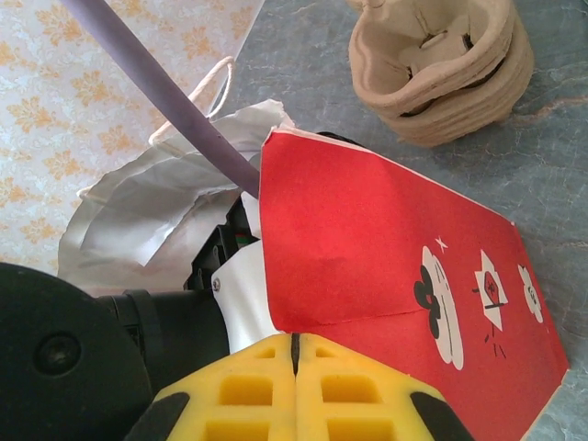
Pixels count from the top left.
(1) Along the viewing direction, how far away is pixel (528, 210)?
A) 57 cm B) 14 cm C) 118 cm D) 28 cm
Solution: D) 28 cm
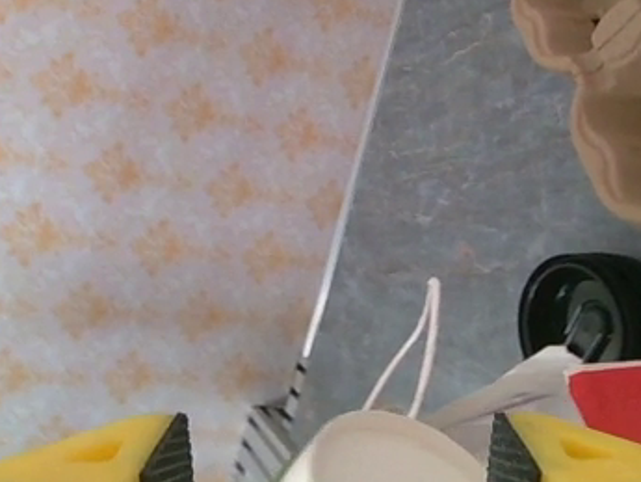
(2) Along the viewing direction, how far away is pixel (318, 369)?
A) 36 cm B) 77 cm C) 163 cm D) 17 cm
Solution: B) 77 cm
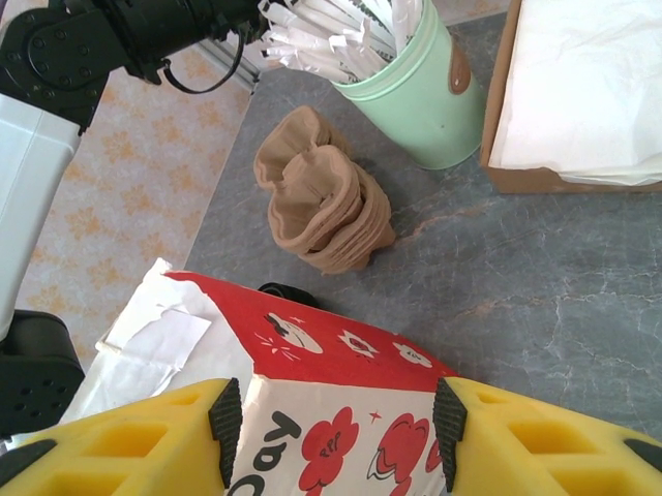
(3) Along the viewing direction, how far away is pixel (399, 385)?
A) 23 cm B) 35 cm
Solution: A) 23 cm
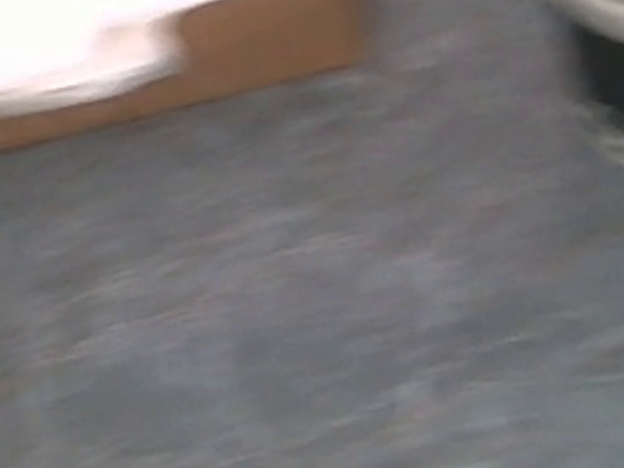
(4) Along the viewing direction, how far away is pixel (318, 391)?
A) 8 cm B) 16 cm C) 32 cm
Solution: C) 32 cm
